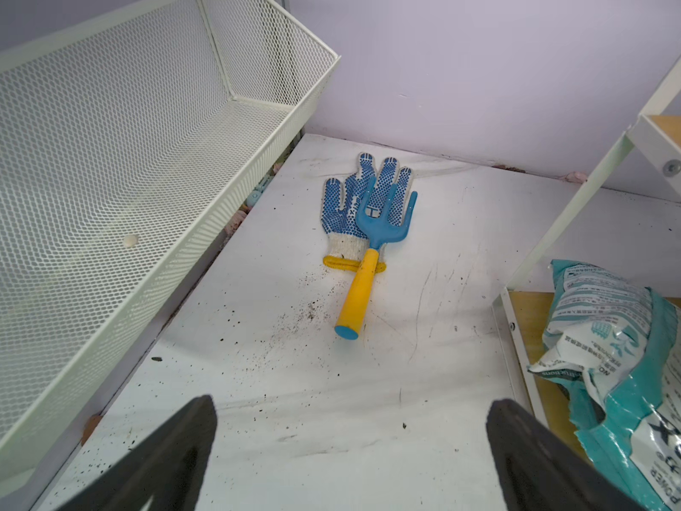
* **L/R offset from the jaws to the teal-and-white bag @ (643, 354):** Right: 0.17m.
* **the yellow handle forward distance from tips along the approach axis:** 0.20m.
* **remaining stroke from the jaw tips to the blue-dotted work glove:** 0.32m.
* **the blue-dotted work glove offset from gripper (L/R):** Left: 0.02m.
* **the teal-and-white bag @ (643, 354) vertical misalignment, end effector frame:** Down: 0.04m.
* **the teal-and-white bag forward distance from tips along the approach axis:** 0.06m.
